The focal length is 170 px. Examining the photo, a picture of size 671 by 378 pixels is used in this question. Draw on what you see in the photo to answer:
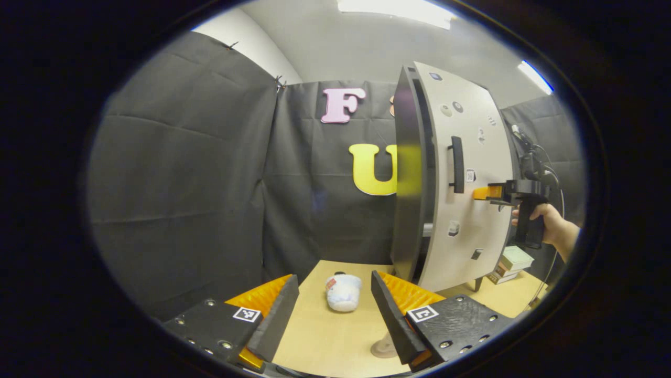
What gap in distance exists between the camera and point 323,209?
0.923 m

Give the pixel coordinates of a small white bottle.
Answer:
(344, 291)

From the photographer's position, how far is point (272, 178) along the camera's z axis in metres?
0.949

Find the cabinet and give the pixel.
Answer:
(408, 179)

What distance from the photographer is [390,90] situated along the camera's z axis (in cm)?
84.6

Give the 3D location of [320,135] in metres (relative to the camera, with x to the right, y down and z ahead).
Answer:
(-0.078, -0.356, 0.916)

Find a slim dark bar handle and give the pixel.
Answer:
(457,165)

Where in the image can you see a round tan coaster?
(385, 347)

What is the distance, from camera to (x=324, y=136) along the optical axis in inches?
36.00

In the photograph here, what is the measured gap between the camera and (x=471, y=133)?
0.363 m

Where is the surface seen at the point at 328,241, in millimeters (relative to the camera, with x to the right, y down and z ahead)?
(-33, 339, 935)

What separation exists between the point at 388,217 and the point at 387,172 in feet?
0.912

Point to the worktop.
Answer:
[325, 336]

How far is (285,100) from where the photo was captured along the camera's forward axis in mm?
909

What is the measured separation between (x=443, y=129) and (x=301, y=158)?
0.747m

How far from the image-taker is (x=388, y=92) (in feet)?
2.787

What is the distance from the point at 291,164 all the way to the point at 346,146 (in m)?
0.331

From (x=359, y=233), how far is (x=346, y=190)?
286mm

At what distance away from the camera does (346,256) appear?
925 mm
